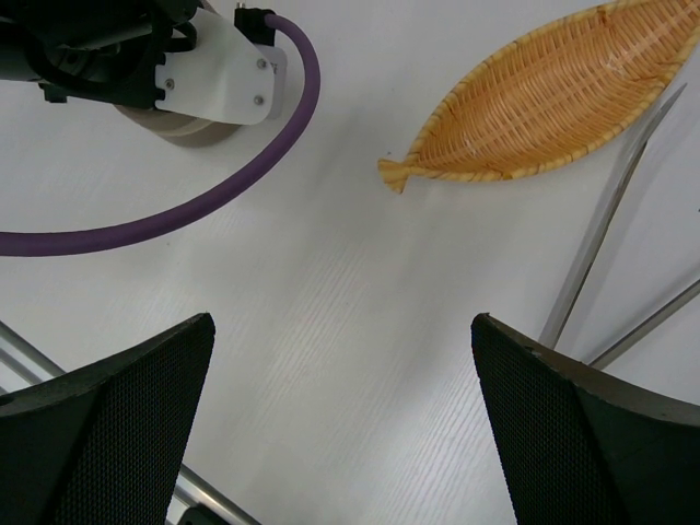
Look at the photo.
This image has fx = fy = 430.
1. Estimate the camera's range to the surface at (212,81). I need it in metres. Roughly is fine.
0.24
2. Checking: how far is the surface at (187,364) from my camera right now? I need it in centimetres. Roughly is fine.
13
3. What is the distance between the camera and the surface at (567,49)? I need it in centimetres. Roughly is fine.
34
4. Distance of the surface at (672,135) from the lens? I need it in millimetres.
334
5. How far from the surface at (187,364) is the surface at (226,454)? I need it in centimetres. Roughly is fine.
28
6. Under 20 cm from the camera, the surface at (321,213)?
no
